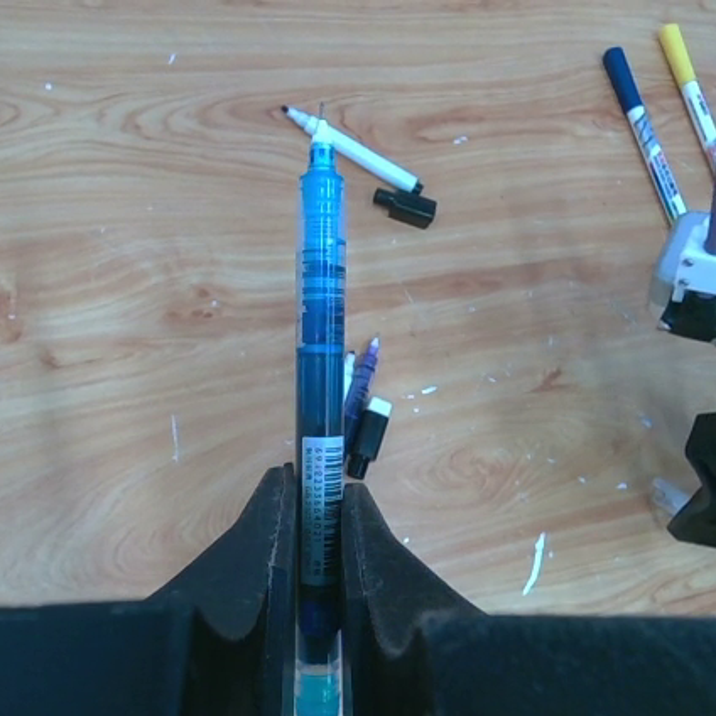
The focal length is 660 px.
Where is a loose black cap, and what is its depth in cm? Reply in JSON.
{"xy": [406, 205], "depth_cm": 35.1}
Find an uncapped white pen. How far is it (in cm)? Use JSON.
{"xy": [352, 147], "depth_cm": 35.2}
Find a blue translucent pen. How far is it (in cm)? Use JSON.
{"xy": [320, 321], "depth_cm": 12.7}
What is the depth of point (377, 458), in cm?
33.1
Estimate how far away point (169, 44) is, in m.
0.343
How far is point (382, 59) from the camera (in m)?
0.377
